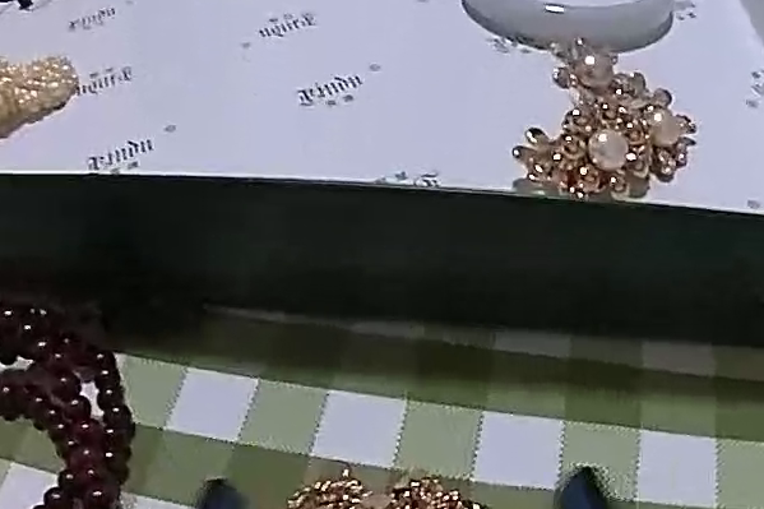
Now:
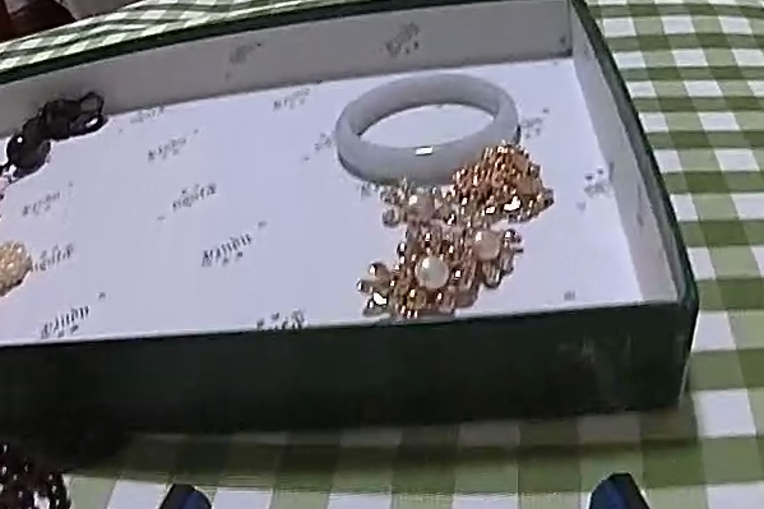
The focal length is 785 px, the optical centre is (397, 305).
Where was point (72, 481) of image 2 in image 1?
[128, 363]
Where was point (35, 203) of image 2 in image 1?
[85, 17]
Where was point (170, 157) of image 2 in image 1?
out of view
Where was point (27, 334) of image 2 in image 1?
[73, 165]
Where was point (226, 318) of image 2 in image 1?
[334, 171]
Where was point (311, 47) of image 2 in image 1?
out of view
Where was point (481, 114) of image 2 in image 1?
out of view
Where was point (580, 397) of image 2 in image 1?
out of view
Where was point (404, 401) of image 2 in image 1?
[589, 304]
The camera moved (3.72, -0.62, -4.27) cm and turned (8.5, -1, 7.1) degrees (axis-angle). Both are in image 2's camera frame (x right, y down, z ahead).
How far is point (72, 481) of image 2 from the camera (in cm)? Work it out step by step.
Match in image 1: (128, 363)
Lens distortion: too large to triangulate
Depth ≈ 19.1 cm
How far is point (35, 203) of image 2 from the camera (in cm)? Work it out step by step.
Match in image 1: (85, 17)
Lens distortion: too large to triangulate
Depth ≈ 30.7 cm
